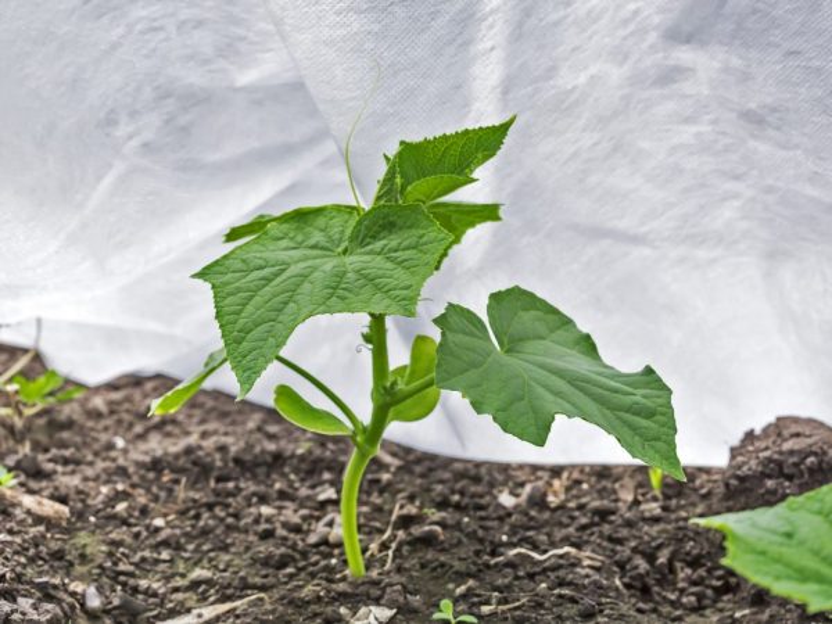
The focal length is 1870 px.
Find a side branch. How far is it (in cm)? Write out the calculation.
Position in the image: (323, 391)
Edges: (278, 355), (362, 426)
Size in pixels = √((362 - 278)² + (426 - 355)²) = 110 px
Real size ≈ 4.4 cm
Distance = focal length × real size / size in pixels = 1870 × 4.4 / 110 = 74.8 cm
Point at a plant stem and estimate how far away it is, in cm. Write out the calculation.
Position in the image: (366, 448)
Edges: (350, 570), (383, 315)
Size in pixels = √((383 - 350)² + (570 - 315)²) = 257 px
Real size ≈ 10.4 cm
Distance = focal length × real size / size in pixels = 1870 × 10.4 / 257 = 75.7 cm
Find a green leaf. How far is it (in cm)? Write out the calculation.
Position in the image: (318, 276)
Edges: (218, 318), (437, 226)
Size in pixels = √((437 - 218)² + (318 - 226)²) = 238 px
Real size ≈ 8.3 cm
Distance = focal length × real size / size in pixels = 1870 × 8.3 / 238 = 65.2 cm
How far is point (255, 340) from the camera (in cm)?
63.1
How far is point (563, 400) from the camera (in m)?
0.67
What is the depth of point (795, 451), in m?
0.84
